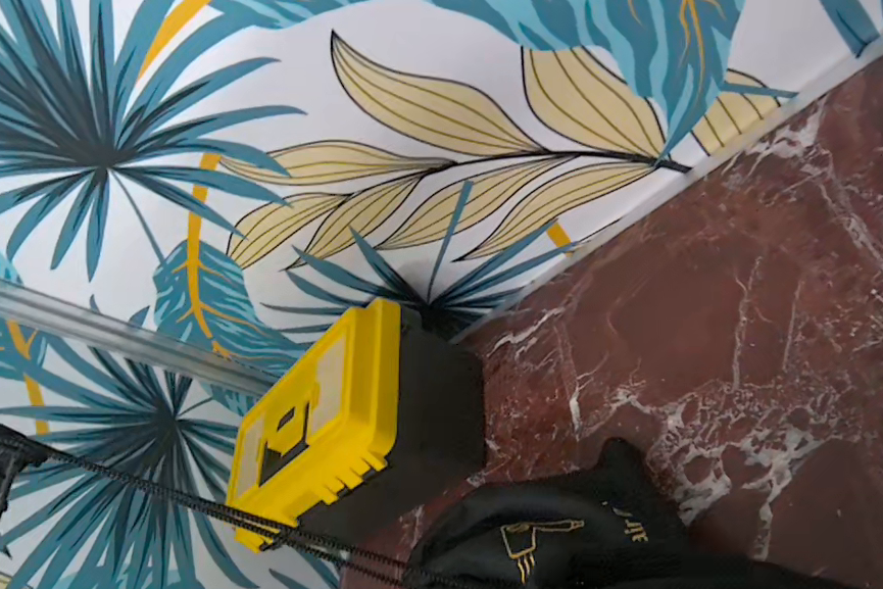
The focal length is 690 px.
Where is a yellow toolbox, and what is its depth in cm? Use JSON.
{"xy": [360, 437], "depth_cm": 68.6}
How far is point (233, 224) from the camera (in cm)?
79.4
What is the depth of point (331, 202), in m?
0.756
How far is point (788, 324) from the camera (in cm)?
52.1
